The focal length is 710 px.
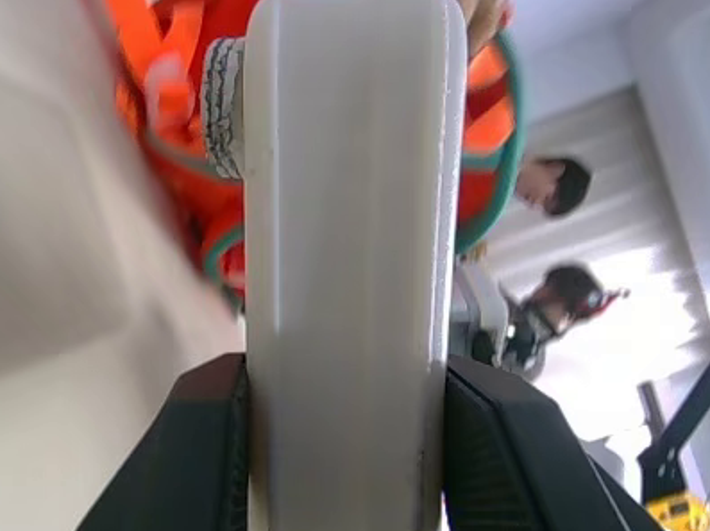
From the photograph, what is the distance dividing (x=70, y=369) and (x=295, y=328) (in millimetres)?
130

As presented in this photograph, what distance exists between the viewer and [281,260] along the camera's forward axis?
8.3 cm

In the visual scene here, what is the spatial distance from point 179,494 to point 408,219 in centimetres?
4.0

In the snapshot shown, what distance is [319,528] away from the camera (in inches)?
3.42

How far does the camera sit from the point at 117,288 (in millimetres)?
248

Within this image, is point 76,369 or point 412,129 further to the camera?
point 76,369

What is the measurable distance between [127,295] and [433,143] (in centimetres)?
19.8

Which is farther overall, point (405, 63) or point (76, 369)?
point (76, 369)

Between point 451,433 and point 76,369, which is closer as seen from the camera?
point 451,433

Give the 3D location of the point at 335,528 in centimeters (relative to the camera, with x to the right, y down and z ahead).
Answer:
(-0.2, 3.3, 8.7)

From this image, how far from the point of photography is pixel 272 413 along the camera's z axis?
0.275 ft

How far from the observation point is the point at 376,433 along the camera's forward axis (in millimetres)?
84

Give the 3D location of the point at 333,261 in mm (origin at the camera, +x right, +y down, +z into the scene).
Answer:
(-3, 0, 83)

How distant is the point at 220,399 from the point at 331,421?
0.015 m

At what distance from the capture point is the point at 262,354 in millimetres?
84

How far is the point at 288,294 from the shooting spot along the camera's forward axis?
0.273 feet

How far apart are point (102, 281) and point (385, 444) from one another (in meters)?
0.178

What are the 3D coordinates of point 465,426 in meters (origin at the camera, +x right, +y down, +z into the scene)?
(0.012, 0.018, 0.079)

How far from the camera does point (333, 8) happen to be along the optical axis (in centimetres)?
8.3

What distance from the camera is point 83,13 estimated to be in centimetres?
31.7

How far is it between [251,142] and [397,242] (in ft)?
0.068
